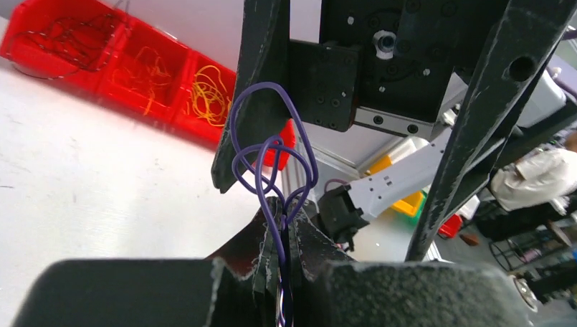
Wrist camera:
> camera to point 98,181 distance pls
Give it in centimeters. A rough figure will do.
42 cm.
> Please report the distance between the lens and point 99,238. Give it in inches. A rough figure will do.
15 in.
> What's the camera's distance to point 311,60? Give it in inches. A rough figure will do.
7 in.
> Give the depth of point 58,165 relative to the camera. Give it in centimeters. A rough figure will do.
40 cm.
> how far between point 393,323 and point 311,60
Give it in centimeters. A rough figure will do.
16 cm.
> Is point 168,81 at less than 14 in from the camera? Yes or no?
No.
